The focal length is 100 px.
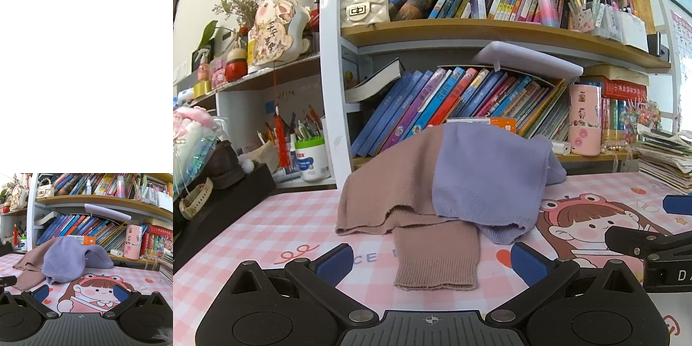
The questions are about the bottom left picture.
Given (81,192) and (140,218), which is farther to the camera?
(140,218)

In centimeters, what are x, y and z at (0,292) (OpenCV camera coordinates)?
(-11.1, 4.2, 8.7)

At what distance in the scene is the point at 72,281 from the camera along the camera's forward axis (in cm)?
29.2

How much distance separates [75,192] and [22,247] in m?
0.486

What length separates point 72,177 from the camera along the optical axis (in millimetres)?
428

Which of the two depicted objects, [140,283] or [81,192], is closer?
[140,283]

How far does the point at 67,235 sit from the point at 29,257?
216 millimetres

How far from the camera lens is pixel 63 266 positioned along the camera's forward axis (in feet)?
1.079

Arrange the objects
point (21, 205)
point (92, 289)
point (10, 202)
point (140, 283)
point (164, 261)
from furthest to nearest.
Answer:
point (10, 202) → point (21, 205) → point (164, 261) → point (140, 283) → point (92, 289)

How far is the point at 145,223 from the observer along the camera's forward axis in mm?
527

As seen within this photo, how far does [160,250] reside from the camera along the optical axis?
0.450 meters

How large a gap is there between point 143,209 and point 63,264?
50.2 cm

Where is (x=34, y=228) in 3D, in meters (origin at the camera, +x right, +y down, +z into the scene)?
(-0.291, -0.179, 0.490)

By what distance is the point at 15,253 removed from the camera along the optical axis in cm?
61.4

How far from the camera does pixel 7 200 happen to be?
69.7 cm

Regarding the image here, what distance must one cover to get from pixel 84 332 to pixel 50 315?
0.025 meters

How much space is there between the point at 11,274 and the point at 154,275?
0.585 m

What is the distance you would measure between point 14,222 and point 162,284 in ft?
3.794

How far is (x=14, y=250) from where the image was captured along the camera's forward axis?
594 mm

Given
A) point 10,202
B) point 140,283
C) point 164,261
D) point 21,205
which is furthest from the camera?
point 10,202

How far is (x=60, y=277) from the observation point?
276 millimetres

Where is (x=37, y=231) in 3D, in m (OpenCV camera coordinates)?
(-0.298, -0.175, 0.544)

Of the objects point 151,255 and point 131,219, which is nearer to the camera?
point 151,255
